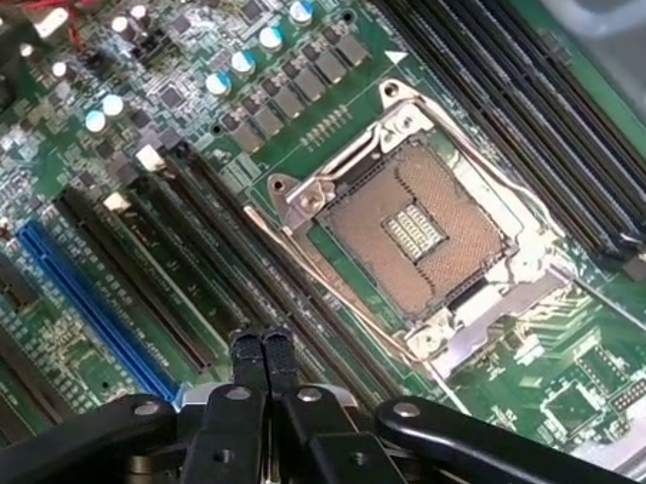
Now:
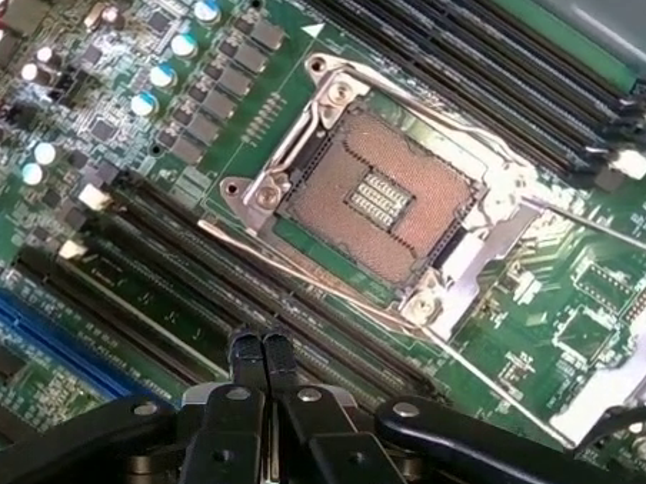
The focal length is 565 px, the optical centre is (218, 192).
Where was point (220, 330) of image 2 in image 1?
[231, 315]
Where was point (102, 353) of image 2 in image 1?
[114, 306]
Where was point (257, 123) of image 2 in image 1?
[319, 130]
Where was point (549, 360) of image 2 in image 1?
[532, 423]
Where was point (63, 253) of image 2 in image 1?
[108, 203]
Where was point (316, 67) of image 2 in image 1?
[388, 92]
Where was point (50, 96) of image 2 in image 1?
[131, 52]
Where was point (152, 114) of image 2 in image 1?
[222, 95]
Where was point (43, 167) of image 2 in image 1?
[107, 118]
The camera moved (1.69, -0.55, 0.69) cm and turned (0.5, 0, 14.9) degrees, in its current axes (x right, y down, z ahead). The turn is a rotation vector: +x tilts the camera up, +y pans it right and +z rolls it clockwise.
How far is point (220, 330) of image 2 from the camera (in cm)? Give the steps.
Same point in image 1: (231, 315)
Lens distortion: small
With the camera's turn undone = (231, 315) rotated by (-0.5, 0, -14.9) degrees = (263, 313)
Parallax in x = 263 - 220 = 43 px
Pixels from centre = 263 - 218 = 45 px
Depth = (focal length * move right - pixels from centre * move ahead) / parallax = (565 * 1.69 - 45 * 0.69) / 43 = (954.85 - 31.05) / 43 = 923.8 / 43 = 21.5 cm
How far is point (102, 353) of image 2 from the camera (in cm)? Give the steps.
Same point in image 1: (114, 306)
Lens distortion: small
With the camera's turn undone = (114, 306) rotated by (-0.5, 0, -14.9) degrees = (147, 334)
Parallax in x = 147 - 102 = 45 px
Pixels from centre = 147 - 218 = -71 px
Depth = (focal length * move right - pixels from centre * move ahead) / parallax = (565 * 1.69 - (-71) * 0.69) / 45 = (954.85 - (-48.99)) / 45 = 1003.84 / 45 = 22.3 cm
